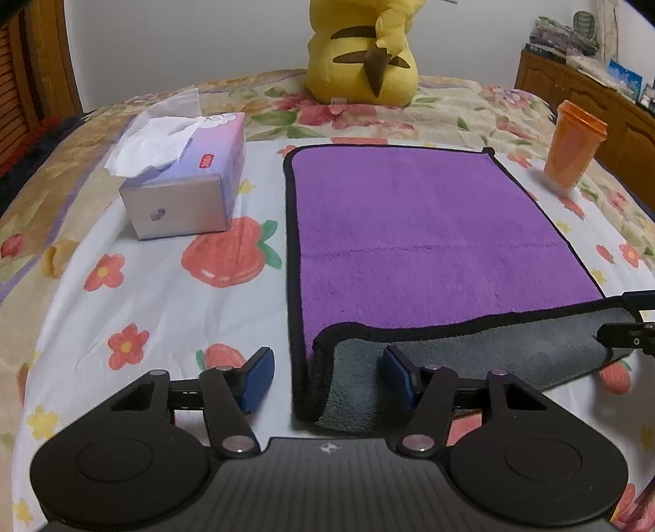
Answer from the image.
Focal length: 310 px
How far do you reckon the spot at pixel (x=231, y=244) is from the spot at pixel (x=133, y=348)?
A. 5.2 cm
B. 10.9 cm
B.

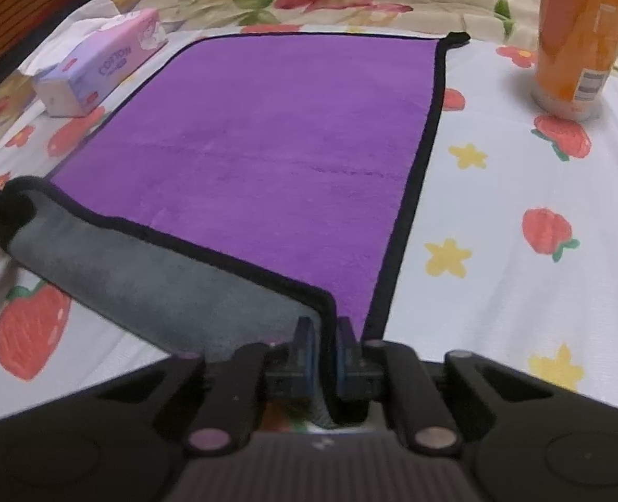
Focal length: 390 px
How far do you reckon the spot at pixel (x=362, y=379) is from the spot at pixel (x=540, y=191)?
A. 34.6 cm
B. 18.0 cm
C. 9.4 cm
B.

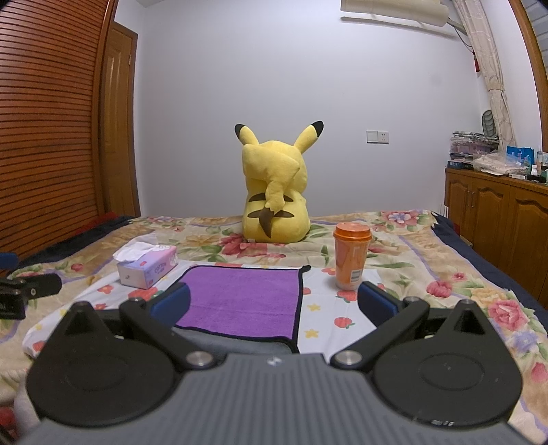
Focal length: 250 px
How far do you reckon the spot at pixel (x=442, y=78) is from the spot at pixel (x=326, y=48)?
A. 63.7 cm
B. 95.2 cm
B.

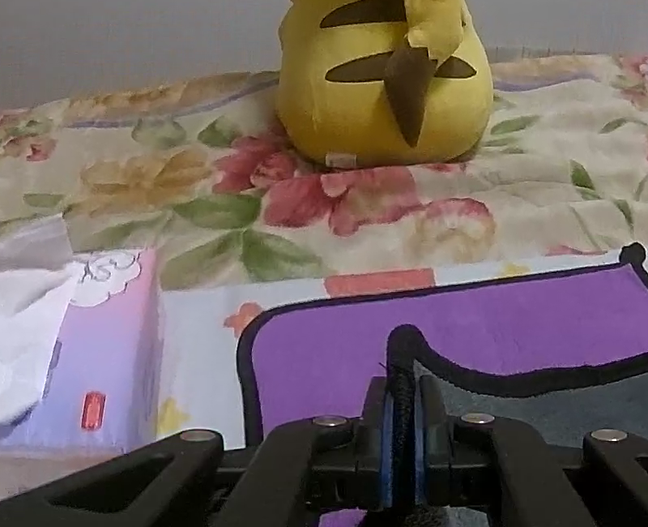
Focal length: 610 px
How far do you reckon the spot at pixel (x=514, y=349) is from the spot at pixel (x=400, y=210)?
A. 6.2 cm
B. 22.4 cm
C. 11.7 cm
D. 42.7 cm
B.

